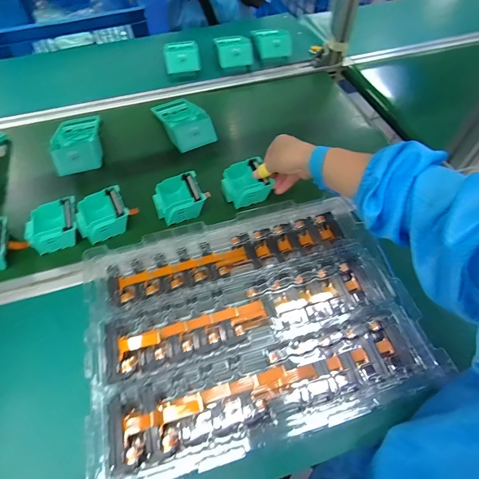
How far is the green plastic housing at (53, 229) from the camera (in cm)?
48.7
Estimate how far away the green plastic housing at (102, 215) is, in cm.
50.0
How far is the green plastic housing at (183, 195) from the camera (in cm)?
51.5
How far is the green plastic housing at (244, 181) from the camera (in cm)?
54.1
